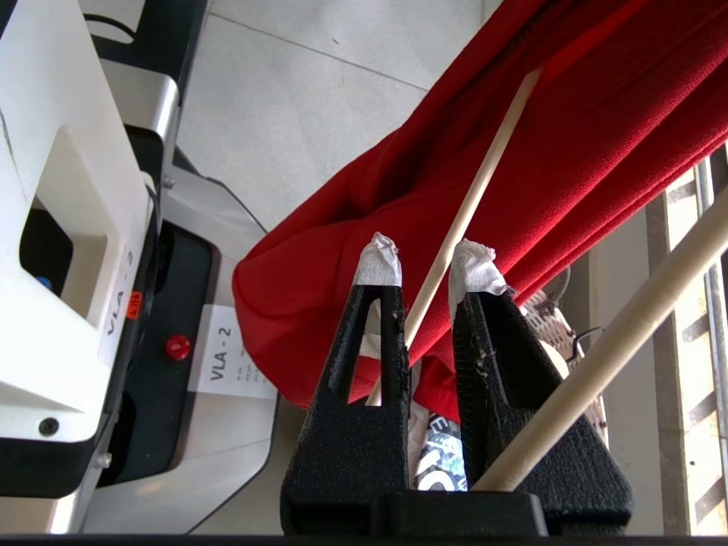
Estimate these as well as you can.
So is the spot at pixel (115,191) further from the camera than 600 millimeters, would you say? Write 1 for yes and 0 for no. 0
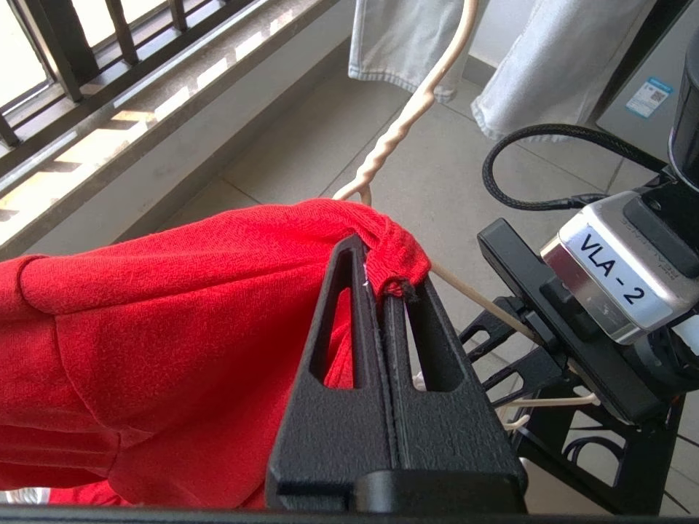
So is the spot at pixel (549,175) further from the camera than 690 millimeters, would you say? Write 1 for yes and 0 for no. 1
